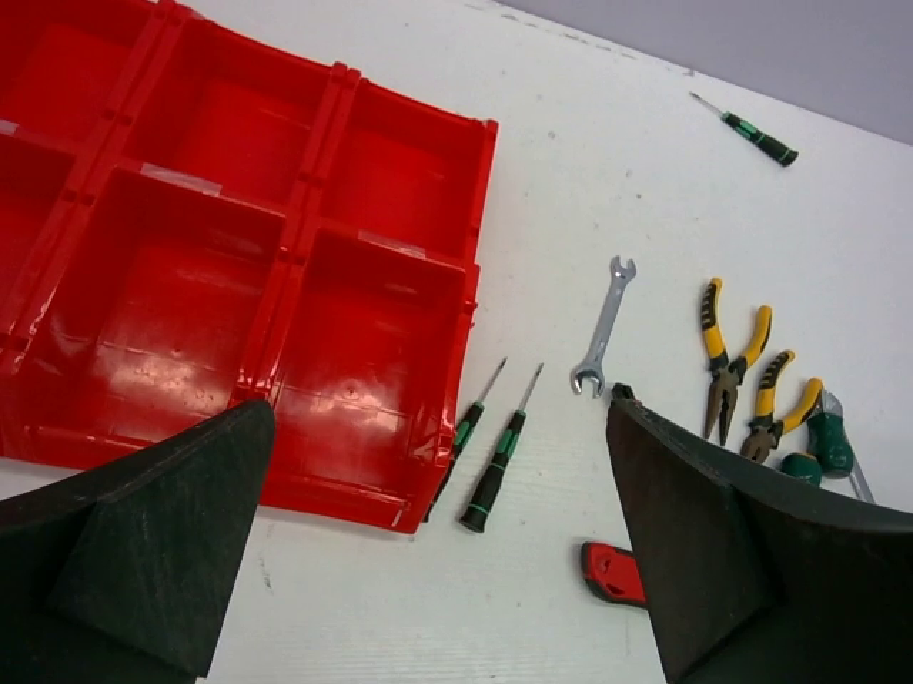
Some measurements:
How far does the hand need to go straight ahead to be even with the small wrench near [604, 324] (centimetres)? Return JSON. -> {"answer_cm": 24.9}
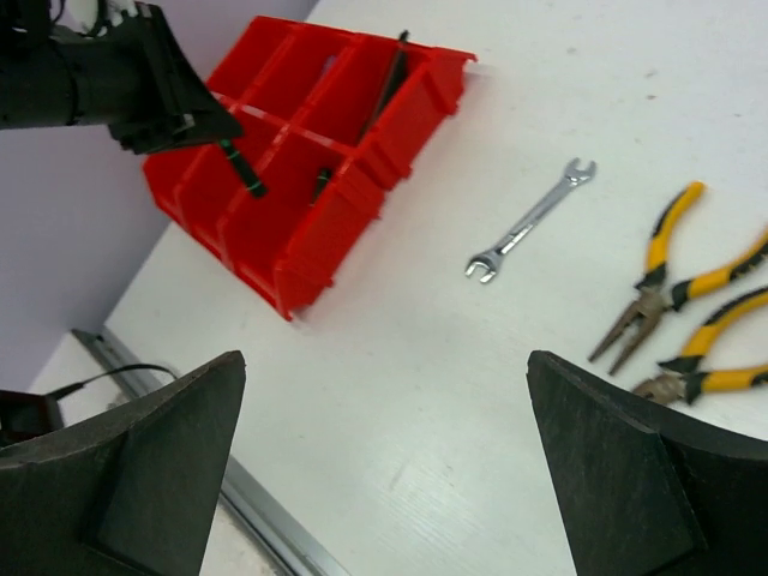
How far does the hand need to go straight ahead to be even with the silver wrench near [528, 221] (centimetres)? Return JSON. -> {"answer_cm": 25.0}
